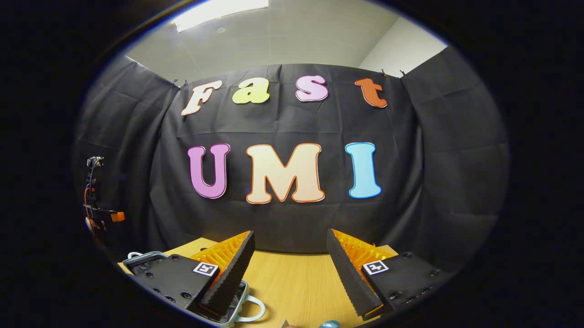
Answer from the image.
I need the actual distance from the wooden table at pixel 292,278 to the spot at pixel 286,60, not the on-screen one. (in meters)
Looks like 2.728 m.
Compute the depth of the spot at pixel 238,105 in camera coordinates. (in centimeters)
It's 74.7 cm away.
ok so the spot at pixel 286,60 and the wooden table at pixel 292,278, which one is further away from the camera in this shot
Looks like the spot at pixel 286,60.
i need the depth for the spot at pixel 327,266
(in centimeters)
Its depth is about 51.7 cm.
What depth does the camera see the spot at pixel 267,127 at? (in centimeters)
71.8 cm or so.
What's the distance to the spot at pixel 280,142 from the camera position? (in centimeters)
70.5 cm from the camera.
